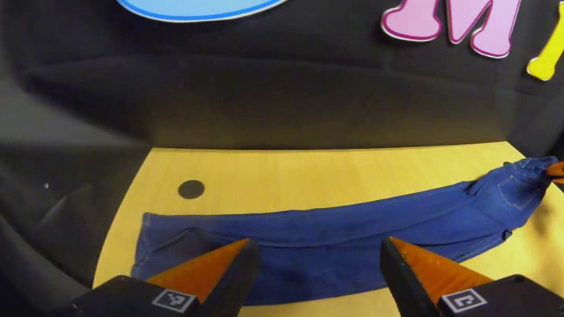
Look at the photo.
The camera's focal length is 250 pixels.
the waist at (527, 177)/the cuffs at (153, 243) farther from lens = the waist
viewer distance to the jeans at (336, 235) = 378 millimetres
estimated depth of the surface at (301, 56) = 342 millimetres
